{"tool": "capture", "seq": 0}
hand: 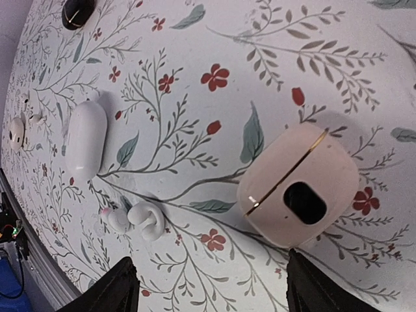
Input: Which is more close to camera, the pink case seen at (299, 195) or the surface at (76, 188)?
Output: the pink case seen at (299, 195)
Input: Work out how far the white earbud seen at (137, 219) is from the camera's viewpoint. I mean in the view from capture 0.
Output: 13.7 centimeters
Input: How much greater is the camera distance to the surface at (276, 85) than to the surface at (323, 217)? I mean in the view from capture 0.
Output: 3.0 centimeters
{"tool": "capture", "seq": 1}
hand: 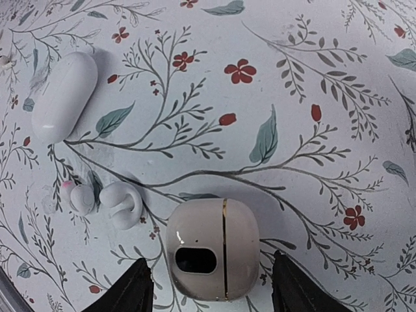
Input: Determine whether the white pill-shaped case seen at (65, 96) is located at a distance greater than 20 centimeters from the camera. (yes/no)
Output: no
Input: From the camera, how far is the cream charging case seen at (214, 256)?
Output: 9.0 centimeters
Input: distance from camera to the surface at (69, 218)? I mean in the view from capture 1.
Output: 13.1 centimeters
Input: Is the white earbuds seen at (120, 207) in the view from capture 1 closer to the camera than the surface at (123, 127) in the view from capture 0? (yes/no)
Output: yes
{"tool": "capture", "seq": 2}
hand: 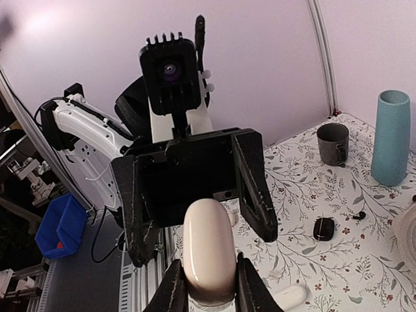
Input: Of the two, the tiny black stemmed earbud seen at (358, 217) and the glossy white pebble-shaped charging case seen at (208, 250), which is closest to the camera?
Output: the glossy white pebble-shaped charging case
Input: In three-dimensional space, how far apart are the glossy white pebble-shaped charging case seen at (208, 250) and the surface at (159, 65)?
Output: 11.3 centimeters
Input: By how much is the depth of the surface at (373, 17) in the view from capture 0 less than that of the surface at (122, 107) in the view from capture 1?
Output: 5.1 centimeters
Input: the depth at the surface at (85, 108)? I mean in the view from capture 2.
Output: 33.8 centimeters
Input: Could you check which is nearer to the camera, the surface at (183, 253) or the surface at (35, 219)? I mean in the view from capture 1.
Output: the surface at (183, 253)
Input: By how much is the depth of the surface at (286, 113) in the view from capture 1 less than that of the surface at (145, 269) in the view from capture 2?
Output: 38.6 centimeters
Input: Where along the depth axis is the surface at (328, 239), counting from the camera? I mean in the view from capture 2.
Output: 38.7 centimeters
